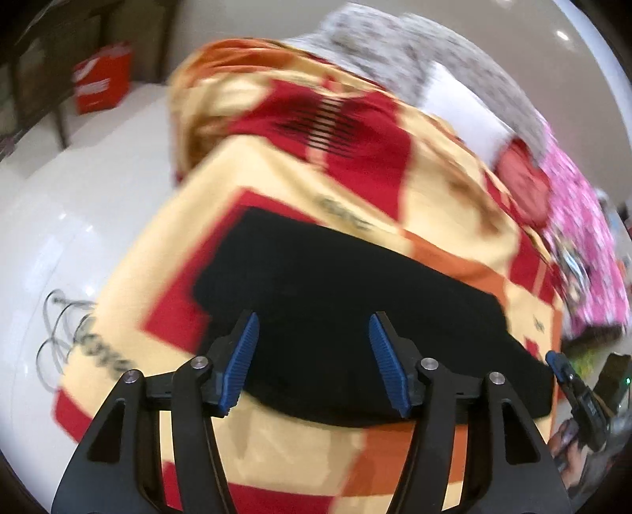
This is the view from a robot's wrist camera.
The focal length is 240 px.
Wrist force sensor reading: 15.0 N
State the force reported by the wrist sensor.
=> 15.0 N
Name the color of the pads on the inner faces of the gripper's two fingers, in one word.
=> Blue
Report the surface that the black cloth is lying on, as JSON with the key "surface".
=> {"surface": "patterned blanket"}
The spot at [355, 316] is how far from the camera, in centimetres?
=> ~16.7 centimeters
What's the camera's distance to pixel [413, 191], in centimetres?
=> ~30.2 centimeters
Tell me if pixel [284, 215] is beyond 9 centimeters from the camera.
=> yes
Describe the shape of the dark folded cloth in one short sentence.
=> It is roughly a long rectangle with soft, rounded corners.
